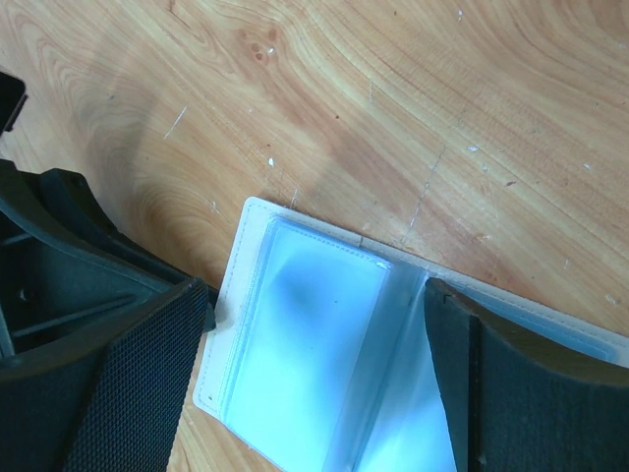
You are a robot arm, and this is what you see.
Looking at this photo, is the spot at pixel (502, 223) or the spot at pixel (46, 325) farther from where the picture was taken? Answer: The spot at pixel (46, 325), it's more distant.
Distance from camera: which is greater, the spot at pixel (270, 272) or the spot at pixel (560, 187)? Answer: The spot at pixel (270, 272) is deeper.
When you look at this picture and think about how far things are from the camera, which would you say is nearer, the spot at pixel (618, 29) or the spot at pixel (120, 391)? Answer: The spot at pixel (120, 391), it seems.
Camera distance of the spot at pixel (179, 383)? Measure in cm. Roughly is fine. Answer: The depth is 12 centimetres.
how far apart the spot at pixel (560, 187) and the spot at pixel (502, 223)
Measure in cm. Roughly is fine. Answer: About 2 centimetres apart.
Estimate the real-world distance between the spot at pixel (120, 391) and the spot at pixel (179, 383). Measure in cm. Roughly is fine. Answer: About 3 centimetres, straight-line.
